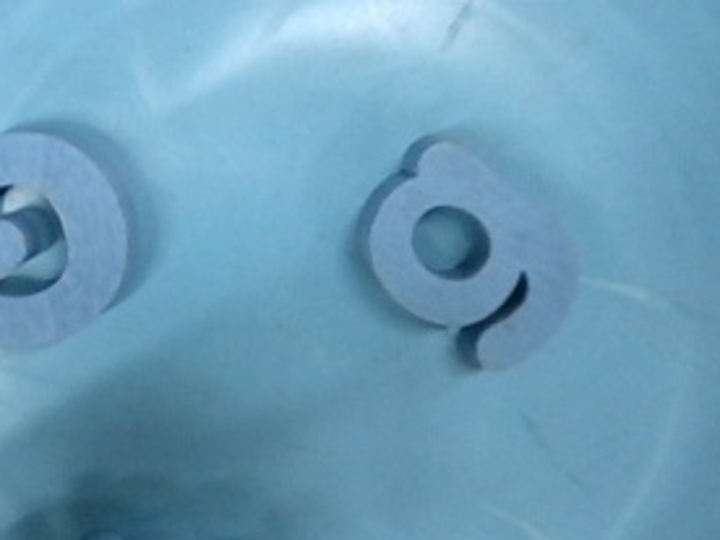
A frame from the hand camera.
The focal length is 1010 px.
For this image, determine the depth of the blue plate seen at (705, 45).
About 15.5 cm.
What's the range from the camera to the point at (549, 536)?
About 17.0 cm.
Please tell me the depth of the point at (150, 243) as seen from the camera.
About 15.4 cm.
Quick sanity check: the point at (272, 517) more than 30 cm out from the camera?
No.
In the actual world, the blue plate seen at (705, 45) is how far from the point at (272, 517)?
About 9.9 cm.
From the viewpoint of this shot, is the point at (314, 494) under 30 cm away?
Yes.
